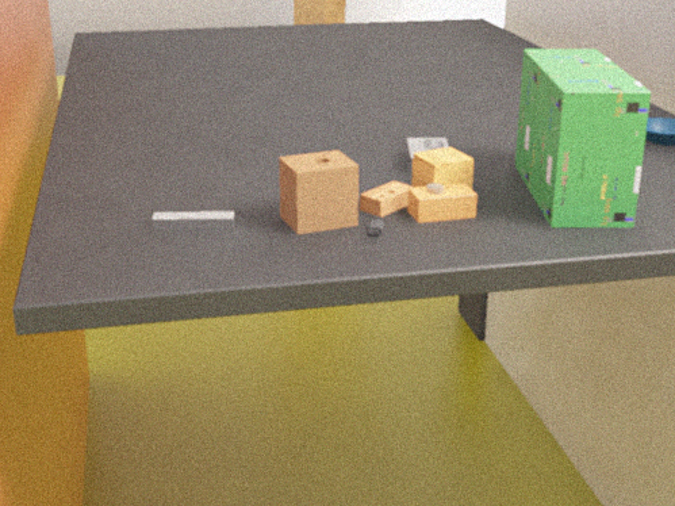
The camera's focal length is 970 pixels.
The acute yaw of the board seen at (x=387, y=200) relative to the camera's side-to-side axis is 48°.
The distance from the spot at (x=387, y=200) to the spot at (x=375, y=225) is 5.6cm.
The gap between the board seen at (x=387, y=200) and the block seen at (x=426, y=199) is 1.0cm.
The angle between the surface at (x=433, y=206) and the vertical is 1°.
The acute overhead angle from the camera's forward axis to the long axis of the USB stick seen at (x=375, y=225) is 10°.
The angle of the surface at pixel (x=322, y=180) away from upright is 0°.
